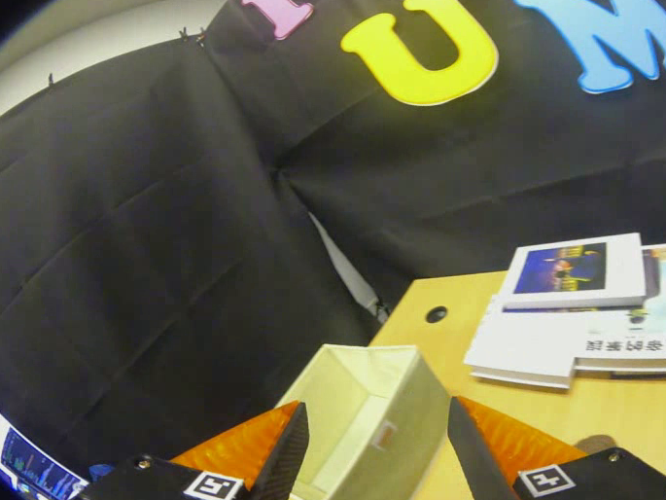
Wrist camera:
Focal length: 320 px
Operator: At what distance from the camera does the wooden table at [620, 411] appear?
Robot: 22.4 cm.
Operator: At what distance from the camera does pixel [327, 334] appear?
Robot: 112.7 cm.
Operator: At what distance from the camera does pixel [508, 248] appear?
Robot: 68.4 cm.
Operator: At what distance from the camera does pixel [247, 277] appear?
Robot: 100.2 cm.
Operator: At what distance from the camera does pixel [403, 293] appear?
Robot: 107.6 cm.
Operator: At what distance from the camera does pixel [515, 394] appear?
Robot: 37.1 cm.
